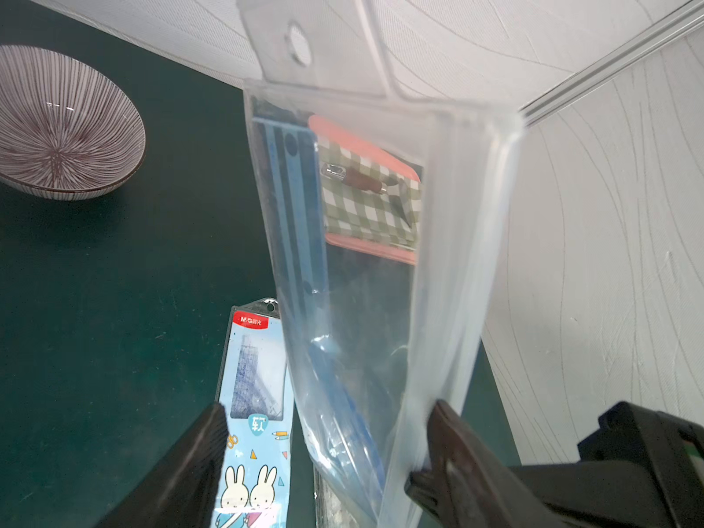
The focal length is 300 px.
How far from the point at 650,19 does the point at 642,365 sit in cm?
52.4

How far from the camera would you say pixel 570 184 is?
619 millimetres

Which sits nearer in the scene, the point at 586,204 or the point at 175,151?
the point at 175,151

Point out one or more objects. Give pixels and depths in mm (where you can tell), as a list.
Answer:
- clear plastic pouch [368, 284]
- blue ruler [291, 206]
- striped bowl [39, 123]: 211 mm

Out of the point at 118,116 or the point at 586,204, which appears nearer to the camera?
the point at 118,116

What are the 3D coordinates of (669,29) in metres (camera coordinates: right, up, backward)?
(0.508, 0.354, -0.517)

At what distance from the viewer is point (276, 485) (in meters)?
0.27

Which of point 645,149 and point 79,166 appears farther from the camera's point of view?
point 645,149

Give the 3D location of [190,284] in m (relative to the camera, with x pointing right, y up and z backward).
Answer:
(-0.159, -0.019, -0.278)

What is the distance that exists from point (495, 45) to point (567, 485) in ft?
1.81

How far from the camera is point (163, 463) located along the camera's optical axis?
0.218 feet

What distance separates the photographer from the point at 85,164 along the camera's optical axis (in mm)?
229

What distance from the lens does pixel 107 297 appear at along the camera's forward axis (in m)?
0.23

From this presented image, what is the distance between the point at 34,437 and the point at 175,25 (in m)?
0.39

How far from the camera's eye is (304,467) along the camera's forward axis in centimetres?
30.4

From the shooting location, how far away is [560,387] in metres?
0.62

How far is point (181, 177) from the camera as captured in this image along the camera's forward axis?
0.30 meters

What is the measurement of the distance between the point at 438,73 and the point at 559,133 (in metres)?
0.31
